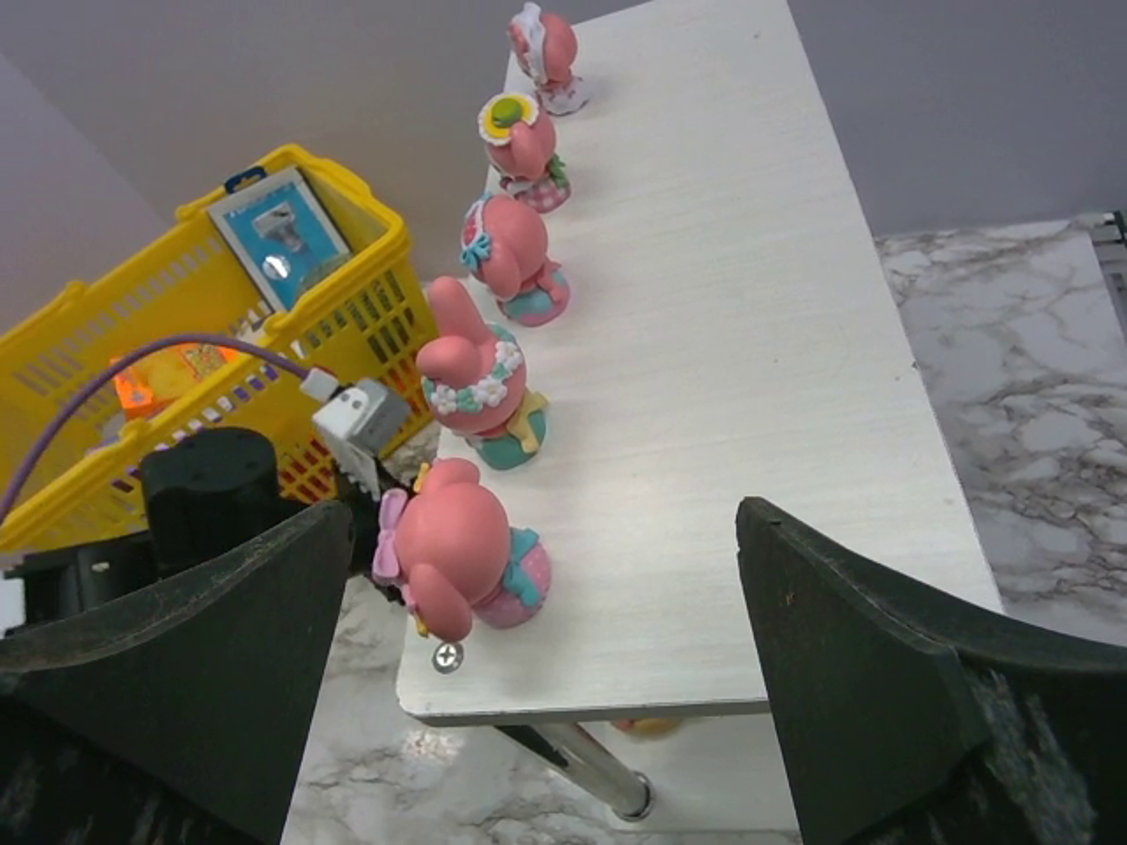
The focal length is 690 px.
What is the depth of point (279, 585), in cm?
11.2
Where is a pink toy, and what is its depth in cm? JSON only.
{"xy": [476, 374], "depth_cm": 25.1}
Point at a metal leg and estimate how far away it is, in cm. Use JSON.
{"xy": [569, 749], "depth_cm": 34.6}
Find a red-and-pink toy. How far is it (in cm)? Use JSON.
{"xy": [460, 564], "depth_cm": 21.0}
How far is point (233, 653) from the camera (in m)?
0.10
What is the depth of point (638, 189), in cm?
37.6
